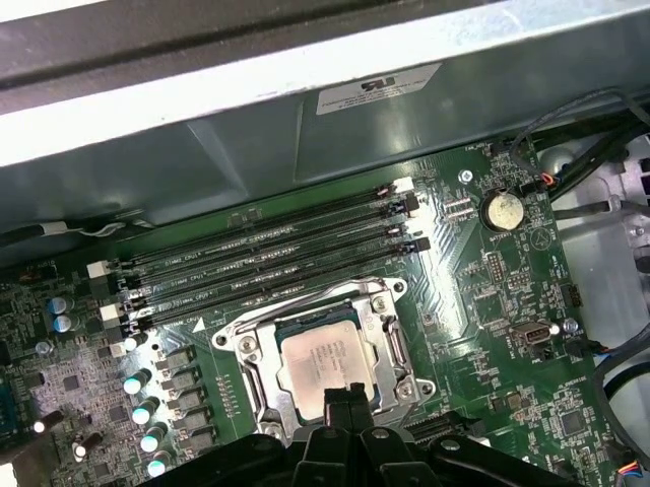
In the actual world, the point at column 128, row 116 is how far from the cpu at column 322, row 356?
0.162 metres

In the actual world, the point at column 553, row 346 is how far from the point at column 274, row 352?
0.151 metres

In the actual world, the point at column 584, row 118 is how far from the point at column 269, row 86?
0.254 metres

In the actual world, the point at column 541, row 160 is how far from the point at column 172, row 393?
0.243 metres

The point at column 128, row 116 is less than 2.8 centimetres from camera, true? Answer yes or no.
no

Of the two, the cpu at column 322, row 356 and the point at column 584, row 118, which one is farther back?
the point at column 584, row 118

